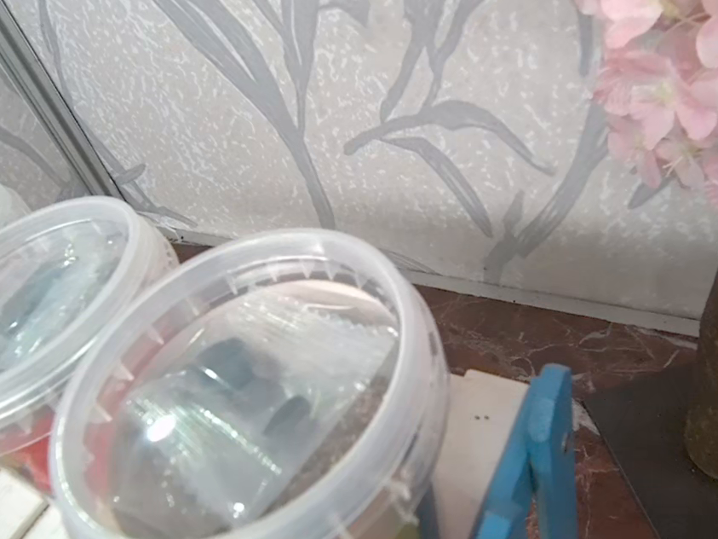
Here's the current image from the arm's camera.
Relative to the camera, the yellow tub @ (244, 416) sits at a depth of 102 millimetres.
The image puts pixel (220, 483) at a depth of 94 millimetres.
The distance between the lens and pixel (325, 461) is 92 millimetres.
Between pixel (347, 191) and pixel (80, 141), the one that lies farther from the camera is pixel (80, 141).
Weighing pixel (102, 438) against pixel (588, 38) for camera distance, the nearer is pixel (102, 438).
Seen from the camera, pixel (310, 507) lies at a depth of 83 millimetres.
